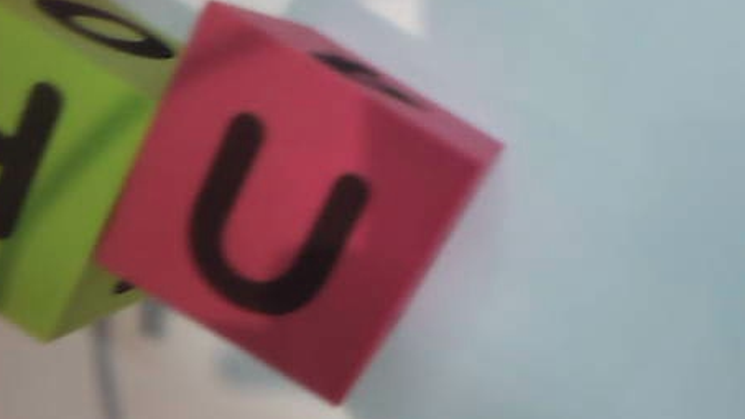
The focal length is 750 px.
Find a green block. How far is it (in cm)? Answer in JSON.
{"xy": [32, 94], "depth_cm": 12.6}
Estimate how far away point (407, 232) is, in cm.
11.8
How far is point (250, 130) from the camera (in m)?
0.119
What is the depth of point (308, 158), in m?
0.119
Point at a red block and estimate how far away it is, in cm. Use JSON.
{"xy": [298, 188], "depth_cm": 12.0}
